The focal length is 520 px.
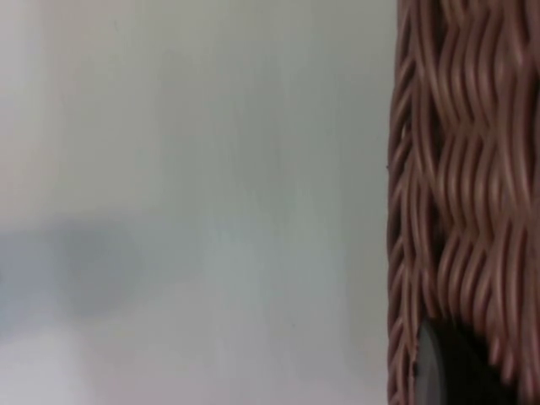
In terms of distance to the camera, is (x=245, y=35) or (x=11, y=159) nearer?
(x=11, y=159)

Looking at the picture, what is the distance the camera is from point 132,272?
0.717 feet

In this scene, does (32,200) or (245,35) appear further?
(245,35)

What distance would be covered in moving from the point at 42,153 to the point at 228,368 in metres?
0.123

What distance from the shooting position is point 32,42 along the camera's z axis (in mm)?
196

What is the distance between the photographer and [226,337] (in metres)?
0.240

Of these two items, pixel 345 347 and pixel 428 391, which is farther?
pixel 345 347

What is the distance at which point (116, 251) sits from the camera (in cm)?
21.5

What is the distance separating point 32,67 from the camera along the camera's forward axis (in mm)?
196

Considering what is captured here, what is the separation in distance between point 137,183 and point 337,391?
0.484 feet

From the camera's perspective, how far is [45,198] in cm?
20.2

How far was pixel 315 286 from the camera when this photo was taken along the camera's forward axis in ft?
0.846

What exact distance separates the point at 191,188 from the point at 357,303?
107mm

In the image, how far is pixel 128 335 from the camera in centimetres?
22.0

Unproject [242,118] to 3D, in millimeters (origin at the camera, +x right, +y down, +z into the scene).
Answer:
(-14, -42, 234)

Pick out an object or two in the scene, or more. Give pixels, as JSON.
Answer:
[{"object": "woven wall", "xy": [464, 169]}]

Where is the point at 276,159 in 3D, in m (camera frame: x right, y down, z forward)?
(0.001, -0.024, 0.243)

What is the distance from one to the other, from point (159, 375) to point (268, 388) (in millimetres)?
55
